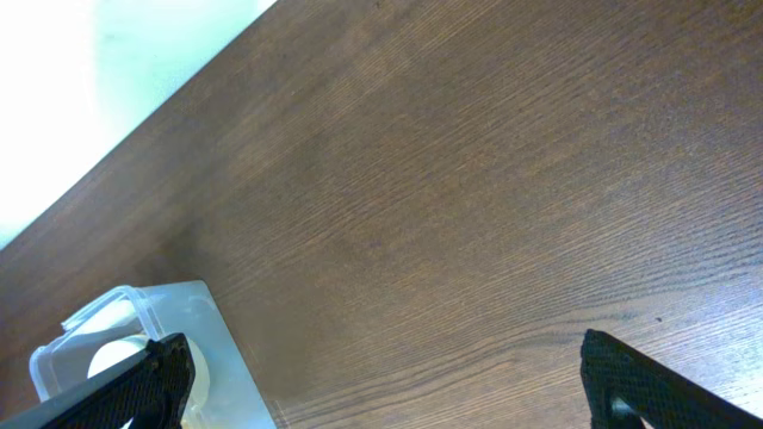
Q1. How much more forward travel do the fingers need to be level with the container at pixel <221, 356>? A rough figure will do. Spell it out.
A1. Nine inches.

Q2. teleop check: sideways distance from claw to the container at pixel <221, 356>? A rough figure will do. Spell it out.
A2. Seven inches left.

